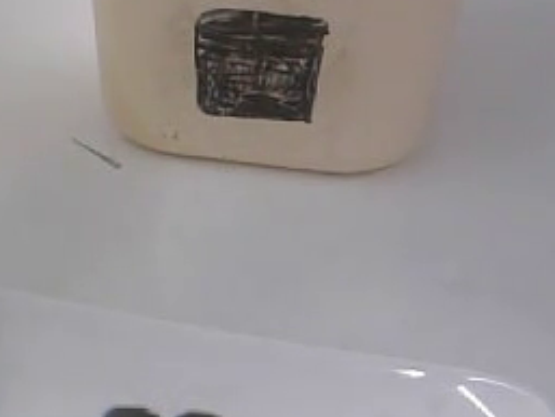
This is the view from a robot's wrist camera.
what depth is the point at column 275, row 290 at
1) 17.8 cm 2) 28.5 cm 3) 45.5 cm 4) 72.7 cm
3)
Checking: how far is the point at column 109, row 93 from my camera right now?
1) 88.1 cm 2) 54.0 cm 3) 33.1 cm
2)
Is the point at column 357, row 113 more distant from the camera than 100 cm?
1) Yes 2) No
2)
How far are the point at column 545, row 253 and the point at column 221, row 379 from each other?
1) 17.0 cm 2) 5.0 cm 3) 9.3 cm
1)
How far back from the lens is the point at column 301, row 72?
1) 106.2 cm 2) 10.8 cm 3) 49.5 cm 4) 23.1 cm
3)
